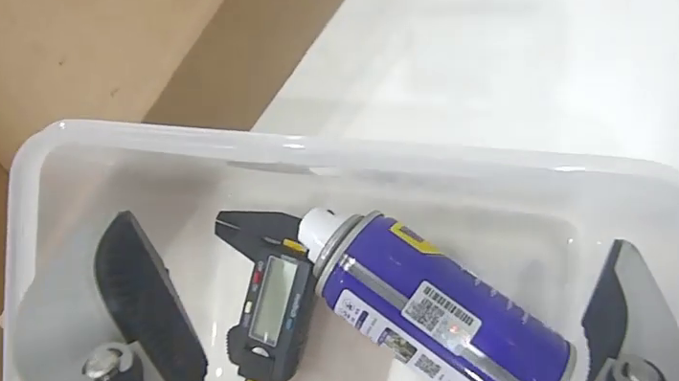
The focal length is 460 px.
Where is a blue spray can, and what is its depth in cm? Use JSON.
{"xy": [448, 329], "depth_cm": 15.7}
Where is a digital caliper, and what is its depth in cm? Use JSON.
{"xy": [270, 315], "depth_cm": 20.4}
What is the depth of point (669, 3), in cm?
18.2
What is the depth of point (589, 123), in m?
0.191
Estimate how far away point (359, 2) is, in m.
0.216
